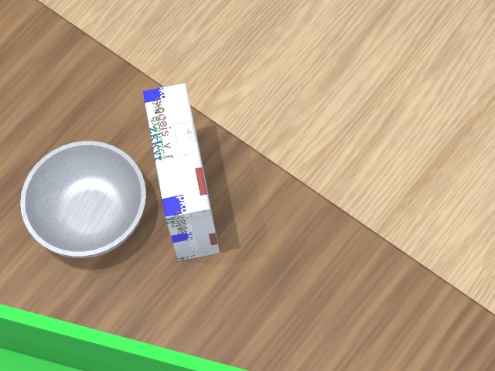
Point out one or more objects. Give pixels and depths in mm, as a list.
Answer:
- box (180, 171): 778 mm

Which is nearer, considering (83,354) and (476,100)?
(83,354)

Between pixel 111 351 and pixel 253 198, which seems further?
pixel 253 198

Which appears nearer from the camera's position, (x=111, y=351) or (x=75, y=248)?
(x=111, y=351)

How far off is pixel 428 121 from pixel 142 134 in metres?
0.759

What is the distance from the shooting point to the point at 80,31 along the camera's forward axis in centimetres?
90.9

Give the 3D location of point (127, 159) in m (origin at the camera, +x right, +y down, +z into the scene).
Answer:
(-0.077, -0.017, 0.834)

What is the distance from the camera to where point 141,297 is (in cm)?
82.2

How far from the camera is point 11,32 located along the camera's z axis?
912 mm

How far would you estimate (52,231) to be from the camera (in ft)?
2.747

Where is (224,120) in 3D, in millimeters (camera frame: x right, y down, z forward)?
(-28, -79, 1589)

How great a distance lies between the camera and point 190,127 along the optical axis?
2.591 ft

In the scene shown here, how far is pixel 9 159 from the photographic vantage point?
869mm

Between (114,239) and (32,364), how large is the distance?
0.094m

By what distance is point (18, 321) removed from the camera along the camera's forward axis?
741 mm

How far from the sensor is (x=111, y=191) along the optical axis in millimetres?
850

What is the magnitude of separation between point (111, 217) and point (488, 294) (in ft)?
2.413

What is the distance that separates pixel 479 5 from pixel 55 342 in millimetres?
1017
